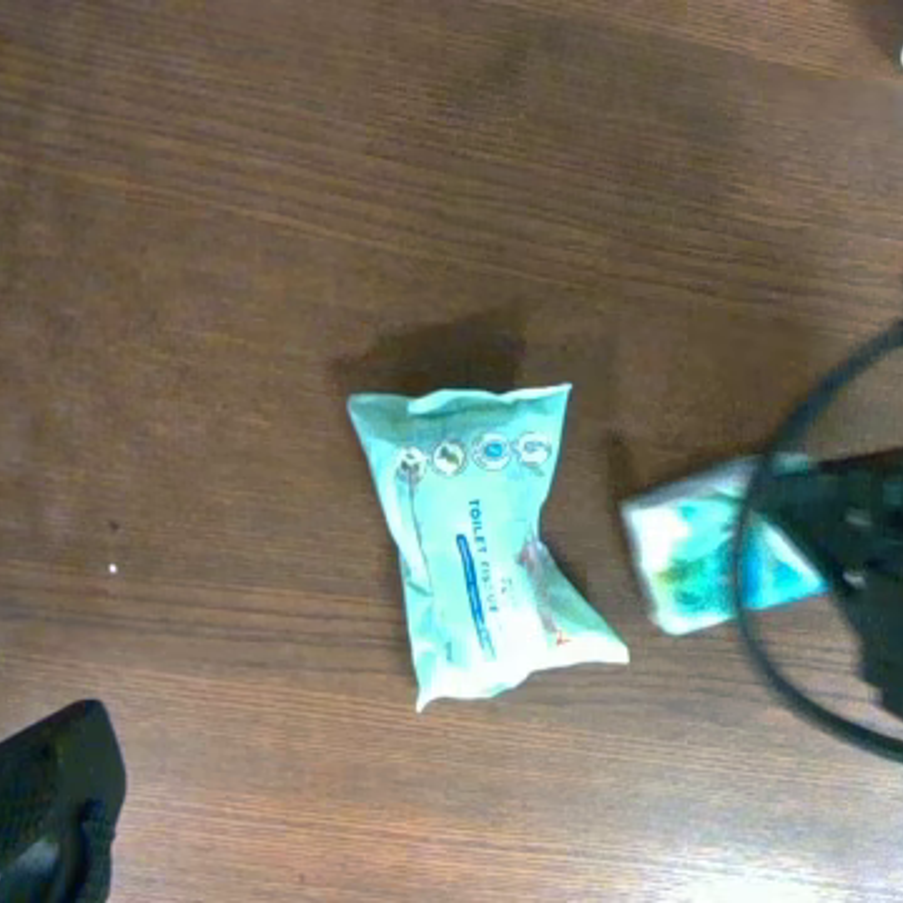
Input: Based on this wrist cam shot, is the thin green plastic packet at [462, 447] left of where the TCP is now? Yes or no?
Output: Yes.
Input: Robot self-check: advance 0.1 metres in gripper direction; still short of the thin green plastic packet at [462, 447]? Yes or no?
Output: Yes.
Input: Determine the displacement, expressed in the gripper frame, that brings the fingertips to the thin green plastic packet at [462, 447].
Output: Left 0.023 metres, down 0.055 metres, forward 0.193 metres.
